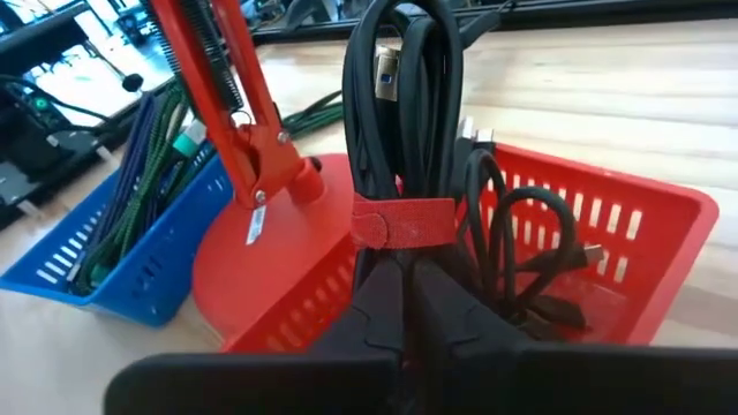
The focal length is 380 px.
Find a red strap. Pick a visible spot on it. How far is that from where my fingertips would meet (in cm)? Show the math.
Where the fingertips would meet: at (402, 273), depth ≈ 10.9 cm
Red strap: at (404, 219), depth ≈ 10.2 cm
Ahead = object depth - fingertip depth = 10.2 - 10.9 = -0.7 cm
Right of the fingertips ≈ 0.0 cm
Down from the fingertips ≈ -1.6 cm
Straight-line distance = √(ahead² + right² + down²) = √((-0.7)² + 0.0² + (-1.6)²) = 1.7 cm
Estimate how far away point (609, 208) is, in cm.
14.9
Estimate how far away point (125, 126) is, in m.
0.546
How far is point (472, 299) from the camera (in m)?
0.078
